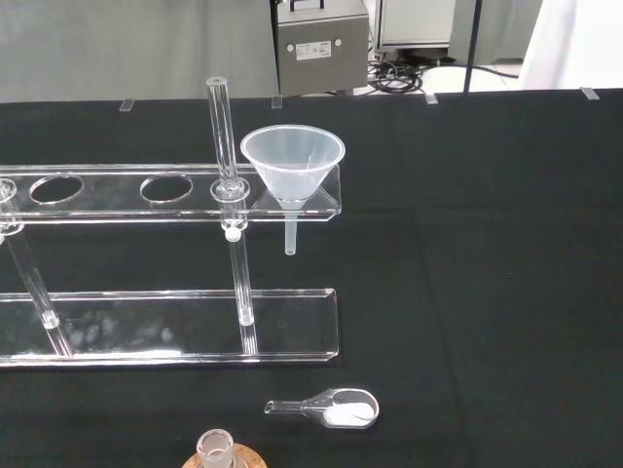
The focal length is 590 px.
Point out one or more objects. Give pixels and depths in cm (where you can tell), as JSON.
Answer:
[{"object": "stand", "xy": [320, 200], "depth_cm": 51.1}, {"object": "funnel", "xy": [292, 165]}]

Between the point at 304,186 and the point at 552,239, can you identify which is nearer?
the point at 304,186

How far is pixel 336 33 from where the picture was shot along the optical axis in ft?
5.38

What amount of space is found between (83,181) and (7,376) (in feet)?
0.73

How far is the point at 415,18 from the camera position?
203.4 centimetres

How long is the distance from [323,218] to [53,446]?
32.0 cm

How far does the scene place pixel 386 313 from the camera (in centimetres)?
66.1

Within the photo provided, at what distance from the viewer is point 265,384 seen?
0.59 m

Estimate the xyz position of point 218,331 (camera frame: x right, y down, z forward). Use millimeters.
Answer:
(-103, 103, 641)

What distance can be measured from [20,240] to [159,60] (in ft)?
4.07

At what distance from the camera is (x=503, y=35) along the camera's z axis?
1988 mm

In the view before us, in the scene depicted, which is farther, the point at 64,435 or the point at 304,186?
the point at 64,435

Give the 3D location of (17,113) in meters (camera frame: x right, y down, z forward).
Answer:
(-0.496, -0.203, 1.003)

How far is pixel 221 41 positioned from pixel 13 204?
128.0cm

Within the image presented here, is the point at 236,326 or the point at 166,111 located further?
the point at 166,111

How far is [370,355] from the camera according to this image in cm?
61.7

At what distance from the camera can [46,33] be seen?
157.9 cm

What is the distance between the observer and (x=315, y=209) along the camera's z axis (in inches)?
19.82
